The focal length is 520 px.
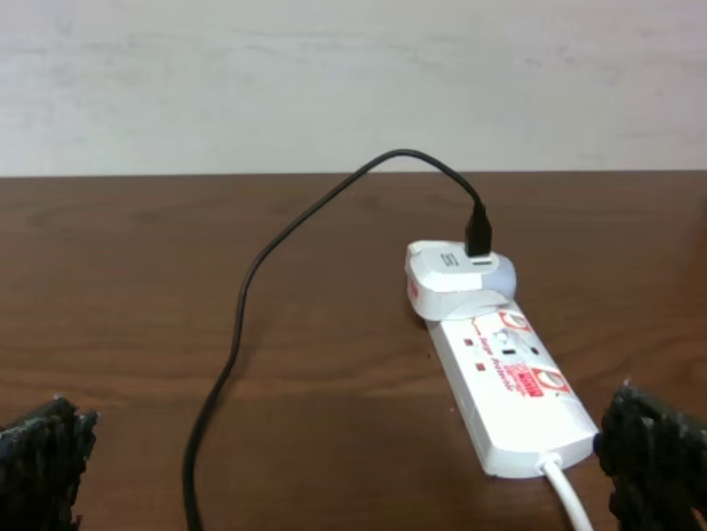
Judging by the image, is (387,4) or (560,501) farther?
(387,4)

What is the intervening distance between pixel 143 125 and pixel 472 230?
39.9 cm

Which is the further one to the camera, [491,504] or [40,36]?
[40,36]

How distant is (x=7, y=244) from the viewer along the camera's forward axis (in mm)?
453

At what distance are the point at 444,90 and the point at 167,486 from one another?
491 millimetres

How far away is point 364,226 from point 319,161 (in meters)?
0.145

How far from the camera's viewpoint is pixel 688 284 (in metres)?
0.449

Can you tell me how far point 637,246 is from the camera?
1.647ft

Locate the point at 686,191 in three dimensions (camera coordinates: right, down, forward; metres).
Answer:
(0.389, -0.087, 0.620)

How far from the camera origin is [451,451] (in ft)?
0.956

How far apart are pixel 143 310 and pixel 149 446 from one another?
0.128 meters

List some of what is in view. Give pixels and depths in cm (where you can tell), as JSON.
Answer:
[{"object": "cable", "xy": [241, 315]}, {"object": "strip", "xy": [510, 387], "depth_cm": 29.6}, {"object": "pale wall", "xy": [300, 64], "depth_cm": 55.3}]

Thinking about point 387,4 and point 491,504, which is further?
point 387,4

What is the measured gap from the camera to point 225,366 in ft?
1.104

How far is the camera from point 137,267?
0.433 m

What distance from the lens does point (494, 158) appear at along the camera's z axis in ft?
2.107

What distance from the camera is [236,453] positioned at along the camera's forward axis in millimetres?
283

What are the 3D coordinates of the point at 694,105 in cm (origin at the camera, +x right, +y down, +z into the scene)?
(41.1, -19.4, 63.8)
